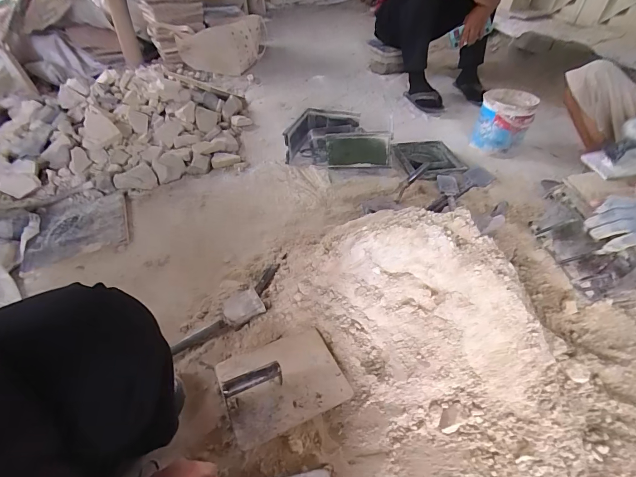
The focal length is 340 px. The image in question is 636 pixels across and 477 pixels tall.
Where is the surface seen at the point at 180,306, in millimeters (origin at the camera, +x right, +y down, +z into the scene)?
(-311, 154, 758)

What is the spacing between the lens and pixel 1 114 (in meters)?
1.239

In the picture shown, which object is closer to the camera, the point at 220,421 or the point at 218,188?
the point at 220,421

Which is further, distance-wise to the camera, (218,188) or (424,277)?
(218,188)

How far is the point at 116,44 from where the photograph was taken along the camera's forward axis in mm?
1639

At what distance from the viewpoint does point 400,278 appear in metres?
0.662

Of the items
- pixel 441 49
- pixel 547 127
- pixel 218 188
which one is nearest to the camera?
pixel 218 188

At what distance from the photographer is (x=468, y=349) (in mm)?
605

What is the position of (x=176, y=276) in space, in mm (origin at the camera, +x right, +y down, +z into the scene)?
(-355, 96, 839)

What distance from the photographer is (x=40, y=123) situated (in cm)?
112.7

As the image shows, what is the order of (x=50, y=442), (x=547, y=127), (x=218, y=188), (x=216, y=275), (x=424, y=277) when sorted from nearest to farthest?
(x=50, y=442)
(x=424, y=277)
(x=216, y=275)
(x=218, y=188)
(x=547, y=127)

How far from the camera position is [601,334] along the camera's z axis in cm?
71.0

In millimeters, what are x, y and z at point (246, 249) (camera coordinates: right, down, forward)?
(-193, 28, 904)

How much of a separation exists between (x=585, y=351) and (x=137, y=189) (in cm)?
120.9

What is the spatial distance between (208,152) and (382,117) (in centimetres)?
64.4

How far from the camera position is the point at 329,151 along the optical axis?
3.545 ft

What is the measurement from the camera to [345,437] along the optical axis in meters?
0.556

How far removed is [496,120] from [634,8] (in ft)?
5.018

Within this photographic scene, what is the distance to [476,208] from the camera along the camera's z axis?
0.982m

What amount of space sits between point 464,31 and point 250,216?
1.232 m

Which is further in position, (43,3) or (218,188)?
(43,3)

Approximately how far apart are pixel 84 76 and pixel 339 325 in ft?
5.694

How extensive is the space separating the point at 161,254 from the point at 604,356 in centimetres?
102.4
